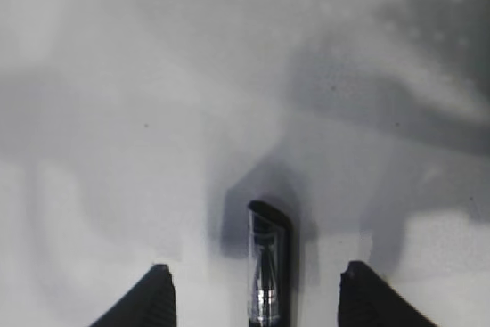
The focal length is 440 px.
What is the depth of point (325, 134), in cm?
12.4
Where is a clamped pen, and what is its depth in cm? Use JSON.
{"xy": [269, 224], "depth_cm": 12.6}
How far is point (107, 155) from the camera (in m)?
0.138
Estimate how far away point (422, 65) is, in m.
0.114
